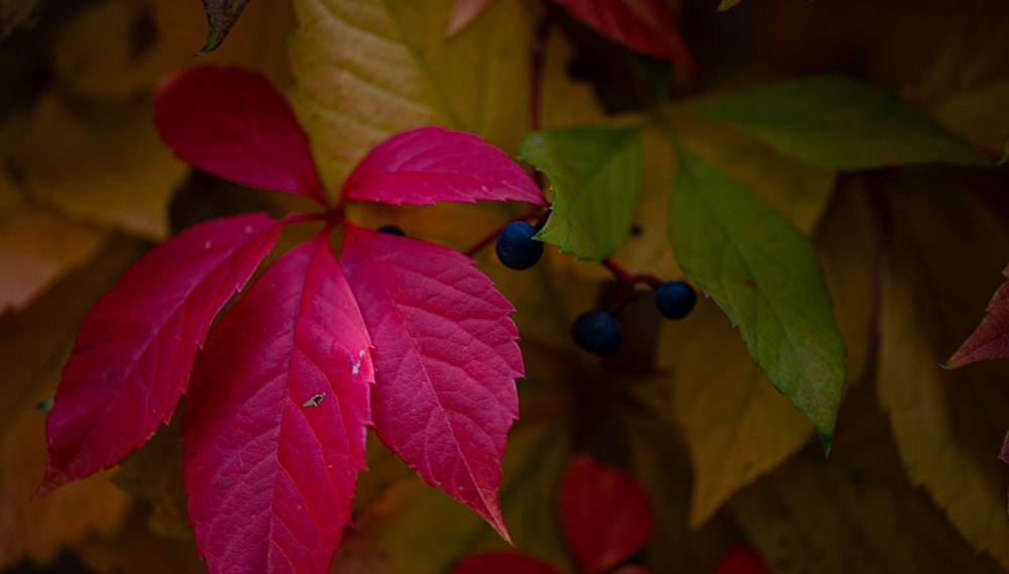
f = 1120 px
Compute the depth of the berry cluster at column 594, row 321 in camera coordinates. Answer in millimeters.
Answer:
187
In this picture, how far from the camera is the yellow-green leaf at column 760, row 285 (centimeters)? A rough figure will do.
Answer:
18
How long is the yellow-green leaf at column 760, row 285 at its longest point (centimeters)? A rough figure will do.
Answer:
5
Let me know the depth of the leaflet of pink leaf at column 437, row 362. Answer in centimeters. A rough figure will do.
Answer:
16
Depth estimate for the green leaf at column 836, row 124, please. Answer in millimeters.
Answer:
208
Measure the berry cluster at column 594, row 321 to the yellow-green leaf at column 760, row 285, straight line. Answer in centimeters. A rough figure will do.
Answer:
3
